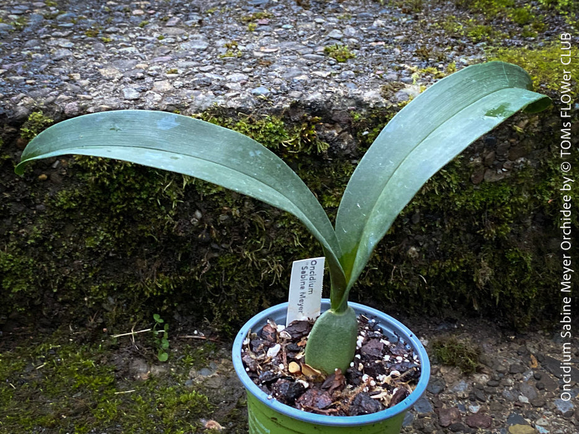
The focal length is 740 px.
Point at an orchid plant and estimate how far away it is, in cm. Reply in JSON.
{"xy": [287, 192], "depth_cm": 43.8}
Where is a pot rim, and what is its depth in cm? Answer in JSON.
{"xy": [334, 419], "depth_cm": 45.4}
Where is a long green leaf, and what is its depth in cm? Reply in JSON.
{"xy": [190, 160], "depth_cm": 41.2}
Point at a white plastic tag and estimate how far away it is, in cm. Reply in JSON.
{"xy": [305, 289], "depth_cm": 52.2}
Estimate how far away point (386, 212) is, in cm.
44.2
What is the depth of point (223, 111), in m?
0.601
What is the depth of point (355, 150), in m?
0.612
